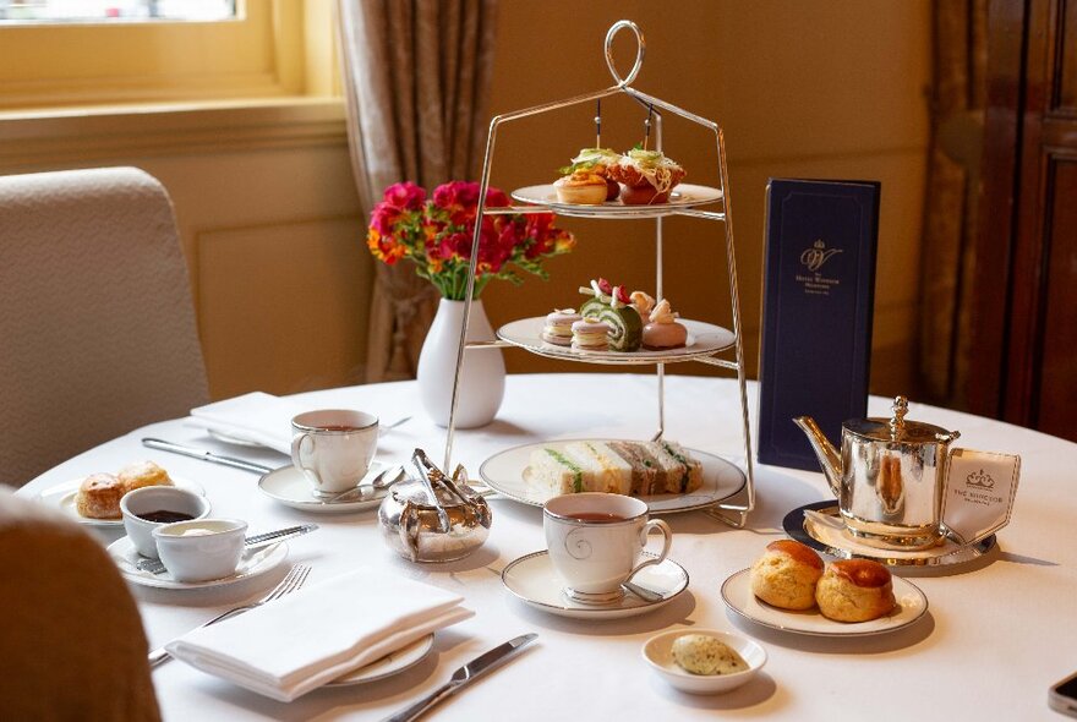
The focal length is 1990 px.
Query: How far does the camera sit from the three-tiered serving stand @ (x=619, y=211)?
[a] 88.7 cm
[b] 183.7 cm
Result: [b] 183.7 cm
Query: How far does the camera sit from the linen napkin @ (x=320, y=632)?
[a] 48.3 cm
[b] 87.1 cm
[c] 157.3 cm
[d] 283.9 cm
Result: [c] 157.3 cm
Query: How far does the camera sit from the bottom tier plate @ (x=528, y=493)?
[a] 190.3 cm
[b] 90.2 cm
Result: [a] 190.3 cm
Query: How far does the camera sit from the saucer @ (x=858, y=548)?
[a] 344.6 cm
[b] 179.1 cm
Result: [b] 179.1 cm
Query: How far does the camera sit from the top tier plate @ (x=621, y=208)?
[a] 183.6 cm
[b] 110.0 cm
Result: [a] 183.6 cm
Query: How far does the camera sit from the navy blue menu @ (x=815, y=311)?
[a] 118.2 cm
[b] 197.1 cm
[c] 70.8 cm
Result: [b] 197.1 cm
